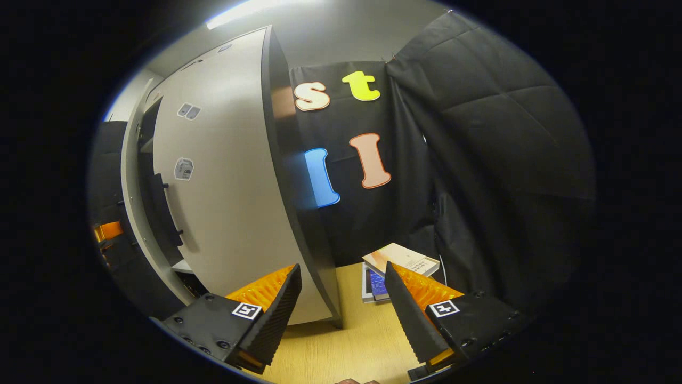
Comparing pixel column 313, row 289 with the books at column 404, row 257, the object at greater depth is the books at column 404, row 257.
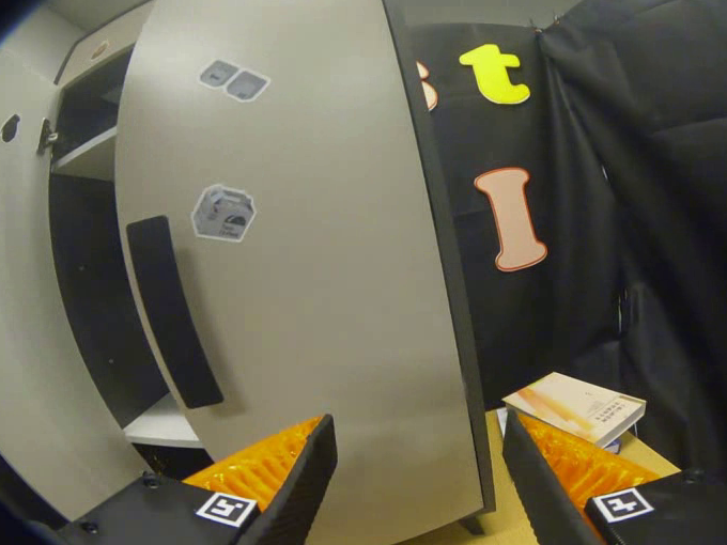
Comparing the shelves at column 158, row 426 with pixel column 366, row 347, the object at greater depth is the shelves at column 158, row 426.
